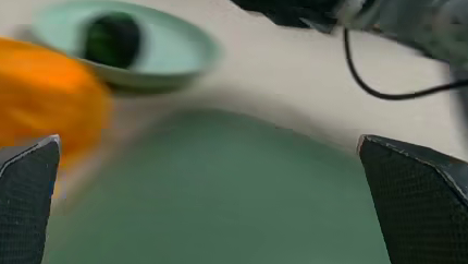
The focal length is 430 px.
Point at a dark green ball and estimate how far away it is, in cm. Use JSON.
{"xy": [111, 39], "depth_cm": 38.3}
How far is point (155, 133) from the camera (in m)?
0.32
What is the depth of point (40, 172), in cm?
9.0
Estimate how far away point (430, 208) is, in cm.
7.4
